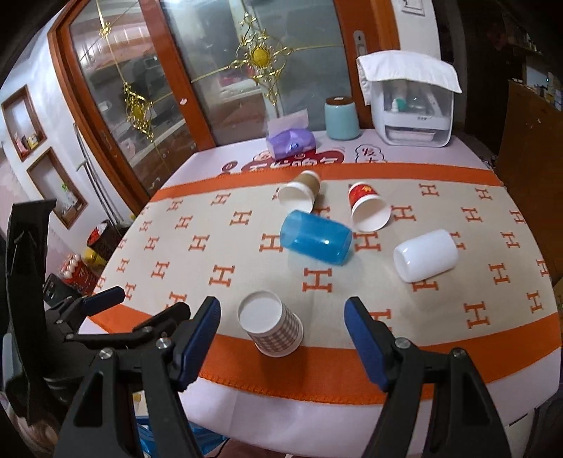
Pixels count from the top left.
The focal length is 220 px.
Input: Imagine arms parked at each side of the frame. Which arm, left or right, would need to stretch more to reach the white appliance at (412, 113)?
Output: left
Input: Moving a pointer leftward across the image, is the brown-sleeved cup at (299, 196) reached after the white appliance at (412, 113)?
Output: yes
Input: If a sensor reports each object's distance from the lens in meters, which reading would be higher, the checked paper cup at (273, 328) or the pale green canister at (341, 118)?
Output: the pale green canister
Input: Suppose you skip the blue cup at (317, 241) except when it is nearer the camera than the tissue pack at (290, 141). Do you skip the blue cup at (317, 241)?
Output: no
